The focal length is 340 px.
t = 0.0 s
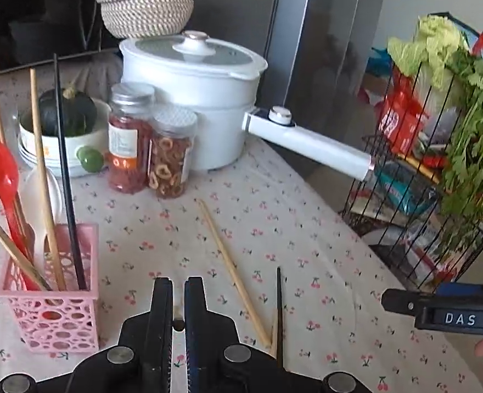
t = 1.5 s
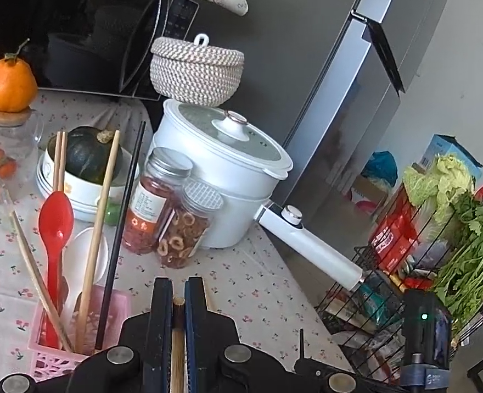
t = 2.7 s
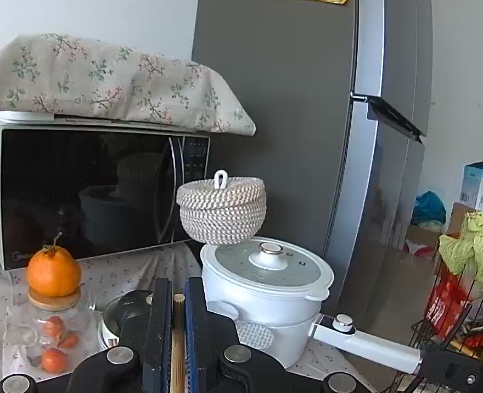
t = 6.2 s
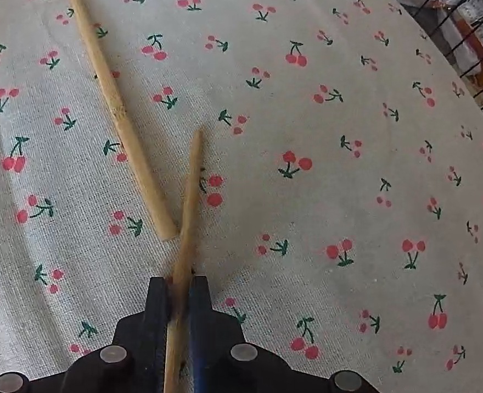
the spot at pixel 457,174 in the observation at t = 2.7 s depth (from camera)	98.2in
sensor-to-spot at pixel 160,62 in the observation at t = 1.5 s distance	21.2in
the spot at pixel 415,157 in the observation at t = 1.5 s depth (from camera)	105.9in
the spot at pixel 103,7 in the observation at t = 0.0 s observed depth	19.0in
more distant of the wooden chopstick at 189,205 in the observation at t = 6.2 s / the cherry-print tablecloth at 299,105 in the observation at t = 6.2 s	the cherry-print tablecloth
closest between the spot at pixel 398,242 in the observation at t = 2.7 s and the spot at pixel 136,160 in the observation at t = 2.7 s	the spot at pixel 136,160 in the observation at t = 2.7 s
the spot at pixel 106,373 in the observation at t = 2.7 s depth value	2.4in
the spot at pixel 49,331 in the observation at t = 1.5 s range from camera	8.8in
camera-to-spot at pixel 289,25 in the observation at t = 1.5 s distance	29.0in
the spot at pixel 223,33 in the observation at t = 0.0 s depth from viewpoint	28.9in
